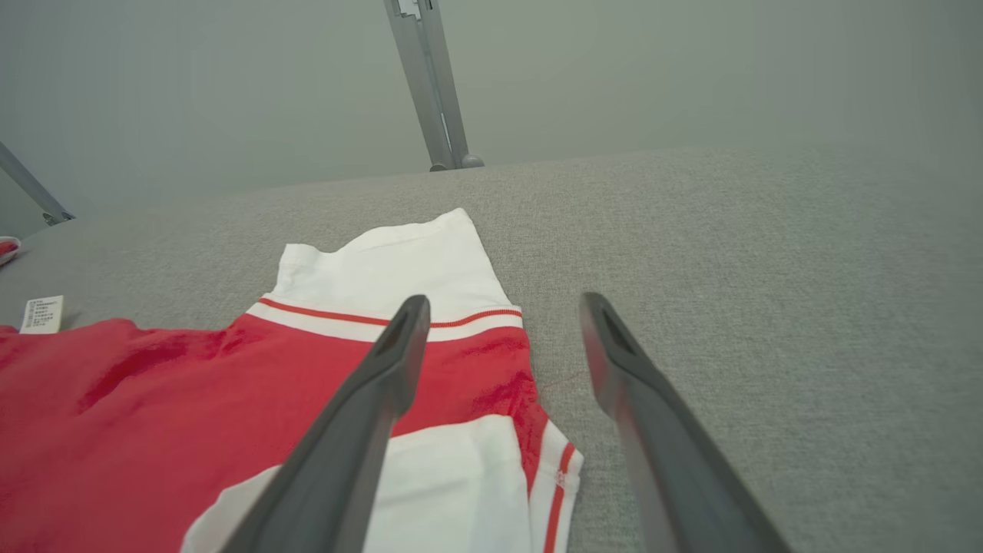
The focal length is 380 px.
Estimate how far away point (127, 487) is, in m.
0.162
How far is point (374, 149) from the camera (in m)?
0.621
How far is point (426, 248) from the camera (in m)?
0.255
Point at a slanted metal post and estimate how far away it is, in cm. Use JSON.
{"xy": [432, 84], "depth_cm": 53.9}
